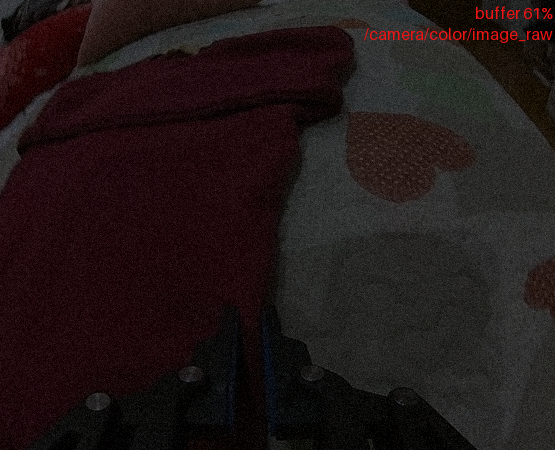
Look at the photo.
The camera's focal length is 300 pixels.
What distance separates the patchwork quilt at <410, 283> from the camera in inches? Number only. 5.2
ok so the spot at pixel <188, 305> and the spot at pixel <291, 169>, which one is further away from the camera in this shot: spot at pixel <291, 169>
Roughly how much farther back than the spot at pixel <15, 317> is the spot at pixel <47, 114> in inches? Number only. 6.4
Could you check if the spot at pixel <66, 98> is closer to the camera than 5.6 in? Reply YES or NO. NO
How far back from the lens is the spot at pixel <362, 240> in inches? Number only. 5.9
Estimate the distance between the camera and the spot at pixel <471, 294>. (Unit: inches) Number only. 4.8
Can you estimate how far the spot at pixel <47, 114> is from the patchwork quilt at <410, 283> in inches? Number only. 17.4
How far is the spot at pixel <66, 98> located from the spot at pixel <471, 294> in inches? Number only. 18.4
